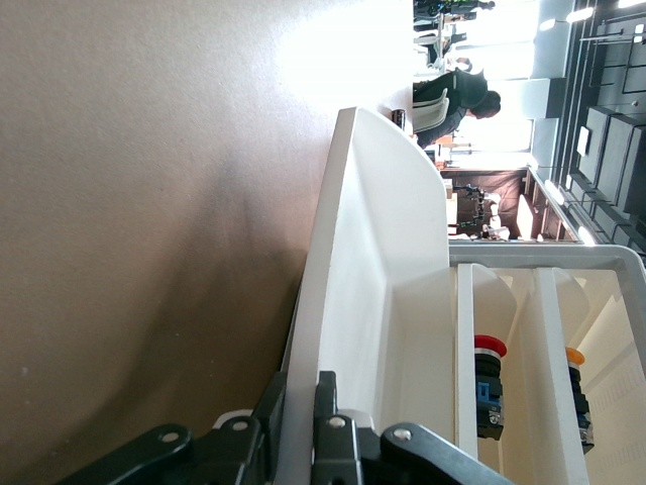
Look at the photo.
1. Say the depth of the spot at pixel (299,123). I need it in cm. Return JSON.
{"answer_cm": 36.2}
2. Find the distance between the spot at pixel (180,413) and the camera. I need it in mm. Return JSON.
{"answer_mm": 208}
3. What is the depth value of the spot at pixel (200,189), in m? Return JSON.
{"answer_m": 0.219}
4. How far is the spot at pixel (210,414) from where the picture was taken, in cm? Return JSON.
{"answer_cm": 23.6}
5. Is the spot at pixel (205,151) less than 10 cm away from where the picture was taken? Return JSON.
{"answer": false}
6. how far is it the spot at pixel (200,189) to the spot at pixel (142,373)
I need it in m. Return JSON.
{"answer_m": 0.100}
